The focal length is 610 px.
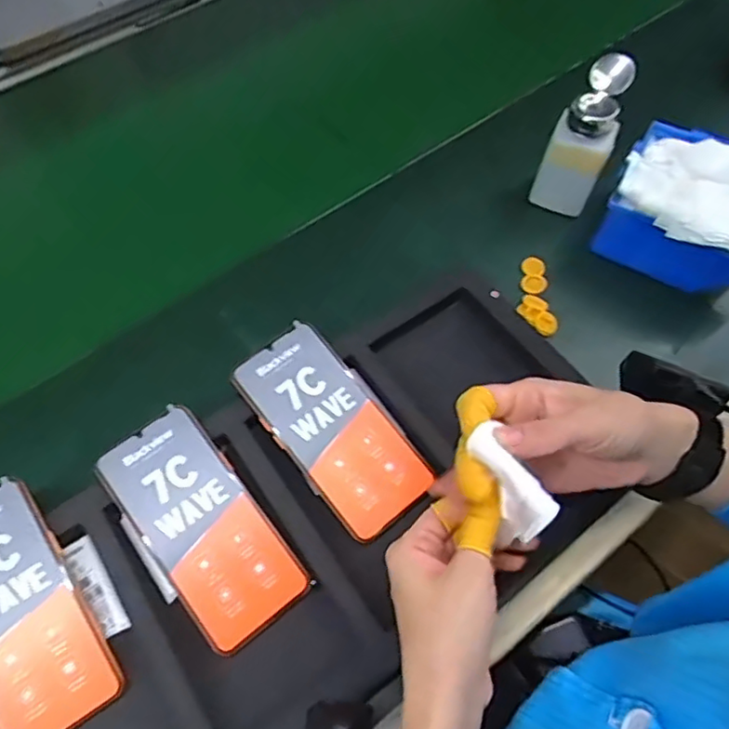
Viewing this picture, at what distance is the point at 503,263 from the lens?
0.566 metres

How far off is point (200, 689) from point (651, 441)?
31.2 centimetres

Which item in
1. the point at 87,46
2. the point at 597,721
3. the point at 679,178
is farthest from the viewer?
the point at 87,46

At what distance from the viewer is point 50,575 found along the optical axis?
15.54 inches

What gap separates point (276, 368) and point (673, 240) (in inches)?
13.08

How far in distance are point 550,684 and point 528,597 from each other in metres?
0.101

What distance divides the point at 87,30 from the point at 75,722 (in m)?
0.751

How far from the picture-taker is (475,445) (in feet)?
1.093

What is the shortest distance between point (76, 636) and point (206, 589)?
0.086 metres

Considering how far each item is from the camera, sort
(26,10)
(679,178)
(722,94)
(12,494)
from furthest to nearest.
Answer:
1. (26,10)
2. (722,94)
3. (679,178)
4. (12,494)

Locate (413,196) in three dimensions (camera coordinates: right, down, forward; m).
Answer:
(0.048, -0.164, 0.600)

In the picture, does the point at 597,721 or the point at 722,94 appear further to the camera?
the point at 722,94

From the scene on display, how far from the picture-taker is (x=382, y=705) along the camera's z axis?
0.372m

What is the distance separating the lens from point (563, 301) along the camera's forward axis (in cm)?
58.5

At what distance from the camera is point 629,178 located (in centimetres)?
50.3

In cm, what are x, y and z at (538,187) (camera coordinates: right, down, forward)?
(16.2, -16.5, 57.6)

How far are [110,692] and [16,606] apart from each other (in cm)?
8.2

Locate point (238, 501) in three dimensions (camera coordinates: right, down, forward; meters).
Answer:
(-0.089, 0.097, 0.425)

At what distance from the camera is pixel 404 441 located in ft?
1.492

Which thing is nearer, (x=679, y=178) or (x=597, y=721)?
(x=597, y=721)

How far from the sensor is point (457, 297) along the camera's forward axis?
1.673 feet

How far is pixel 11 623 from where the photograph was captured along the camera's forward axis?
0.380 m

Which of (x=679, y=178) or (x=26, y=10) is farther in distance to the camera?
(x=26, y=10)
